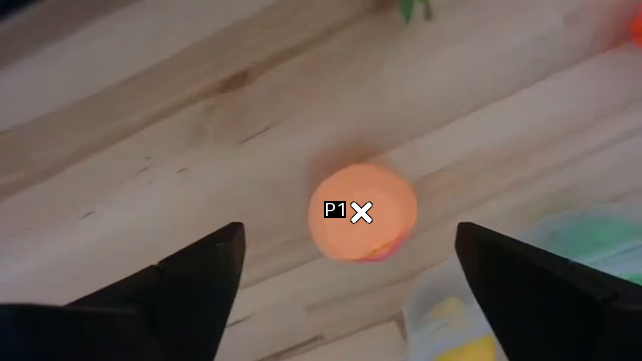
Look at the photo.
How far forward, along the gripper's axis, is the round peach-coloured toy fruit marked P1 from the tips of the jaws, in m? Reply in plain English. Measured along the approach axis, the fingertips are short of the round peach-coloured toy fruit marked P1 by 0.038 meters.
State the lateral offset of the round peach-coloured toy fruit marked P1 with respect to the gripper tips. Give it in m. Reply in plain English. The left/right gap between the gripper fingers and the round peach-coloured toy fruit marked P1 measures 0.007 meters to the right.
